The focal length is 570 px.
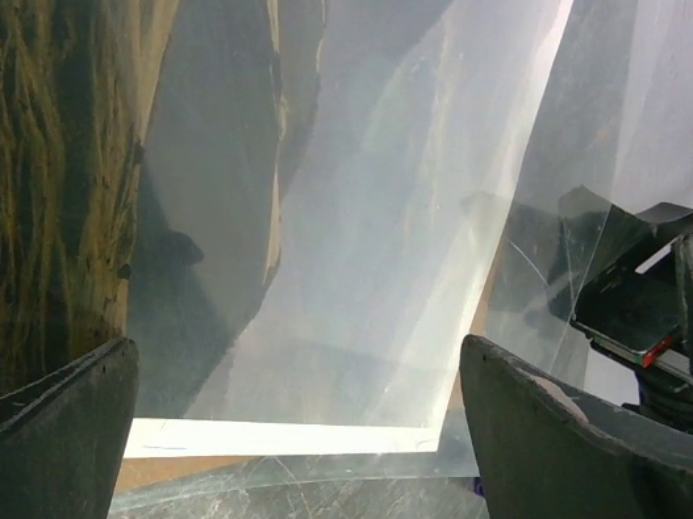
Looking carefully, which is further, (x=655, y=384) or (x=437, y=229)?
(x=655, y=384)

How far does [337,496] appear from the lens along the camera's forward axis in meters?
0.25

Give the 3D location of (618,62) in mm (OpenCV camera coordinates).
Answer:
(186, -135, 408)

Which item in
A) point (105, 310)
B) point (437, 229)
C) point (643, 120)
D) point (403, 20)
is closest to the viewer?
point (105, 310)

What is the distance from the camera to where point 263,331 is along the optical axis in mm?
184

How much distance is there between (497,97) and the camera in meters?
0.28

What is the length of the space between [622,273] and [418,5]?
19.3cm

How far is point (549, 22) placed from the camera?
0.30 meters

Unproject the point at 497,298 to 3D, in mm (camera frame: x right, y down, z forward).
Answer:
(87, 23, 337)

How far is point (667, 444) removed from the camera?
0.08 meters

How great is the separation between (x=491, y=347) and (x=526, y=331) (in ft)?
0.89

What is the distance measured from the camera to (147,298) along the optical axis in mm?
148

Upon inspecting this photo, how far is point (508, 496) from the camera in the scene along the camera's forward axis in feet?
0.38

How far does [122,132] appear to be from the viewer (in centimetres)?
13.3

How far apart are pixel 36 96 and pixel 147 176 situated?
0.105 feet

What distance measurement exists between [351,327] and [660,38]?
0.38 metres

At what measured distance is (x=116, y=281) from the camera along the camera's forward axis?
0.457ft

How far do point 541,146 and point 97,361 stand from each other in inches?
11.26

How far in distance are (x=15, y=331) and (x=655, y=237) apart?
312 mm

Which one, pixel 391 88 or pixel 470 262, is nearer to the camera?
pixel 391 88

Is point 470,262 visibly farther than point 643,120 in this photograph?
No

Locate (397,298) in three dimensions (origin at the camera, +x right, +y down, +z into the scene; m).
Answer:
(0.021, 0.017, 0.244)

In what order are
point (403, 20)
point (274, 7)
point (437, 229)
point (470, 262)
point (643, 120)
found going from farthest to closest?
point (643, 120)
point (470, 262)
point (437, 229)
point (403, 20)
point (274, 7)
